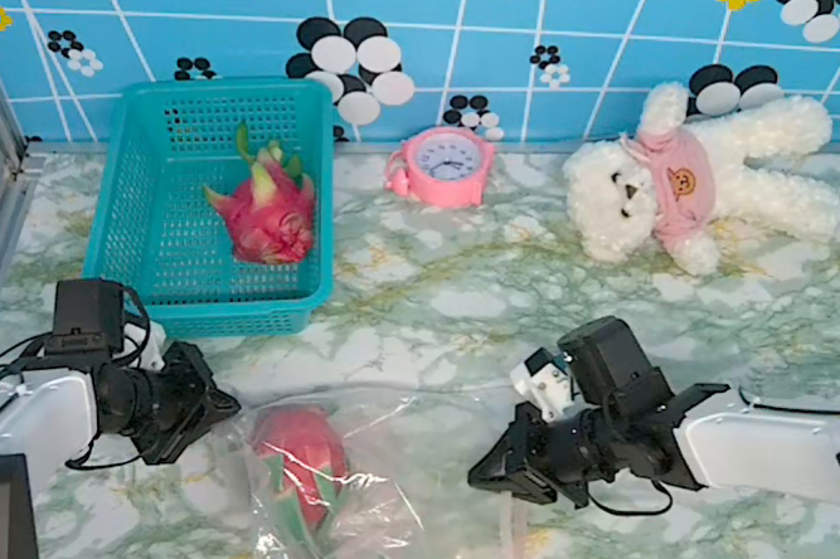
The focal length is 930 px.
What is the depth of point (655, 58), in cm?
117.2
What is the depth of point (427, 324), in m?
1.06
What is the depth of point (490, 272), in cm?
110.3
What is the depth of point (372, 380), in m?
1.02
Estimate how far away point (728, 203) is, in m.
1.10
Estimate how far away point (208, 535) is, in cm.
90.6
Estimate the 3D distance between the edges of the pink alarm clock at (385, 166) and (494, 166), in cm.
13.8
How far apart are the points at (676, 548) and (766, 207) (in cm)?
42.5
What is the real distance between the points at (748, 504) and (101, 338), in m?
0.64
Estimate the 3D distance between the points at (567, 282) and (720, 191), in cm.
20.8
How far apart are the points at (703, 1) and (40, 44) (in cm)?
80.1
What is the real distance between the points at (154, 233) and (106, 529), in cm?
36.8
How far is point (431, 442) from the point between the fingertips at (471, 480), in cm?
7.4
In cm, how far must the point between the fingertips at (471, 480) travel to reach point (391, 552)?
10.8
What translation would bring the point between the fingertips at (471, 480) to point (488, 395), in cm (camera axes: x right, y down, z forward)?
2.4, -6.8, 8.3
